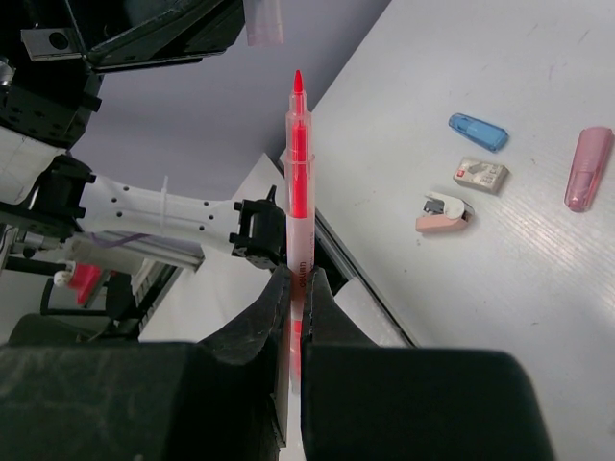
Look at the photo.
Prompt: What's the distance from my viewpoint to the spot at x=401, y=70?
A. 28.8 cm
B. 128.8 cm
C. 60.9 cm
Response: C

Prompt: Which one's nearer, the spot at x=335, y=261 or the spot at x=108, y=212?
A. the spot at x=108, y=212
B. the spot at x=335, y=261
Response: A

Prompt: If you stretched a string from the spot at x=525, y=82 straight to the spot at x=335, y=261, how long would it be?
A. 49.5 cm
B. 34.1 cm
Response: B

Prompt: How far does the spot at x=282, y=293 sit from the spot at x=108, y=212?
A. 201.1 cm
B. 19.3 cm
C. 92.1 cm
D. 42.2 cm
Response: D

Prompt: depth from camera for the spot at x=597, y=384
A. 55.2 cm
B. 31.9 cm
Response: B

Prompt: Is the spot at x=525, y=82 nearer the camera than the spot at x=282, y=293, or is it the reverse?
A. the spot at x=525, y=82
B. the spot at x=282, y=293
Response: B

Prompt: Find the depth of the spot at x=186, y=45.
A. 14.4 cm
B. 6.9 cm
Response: A

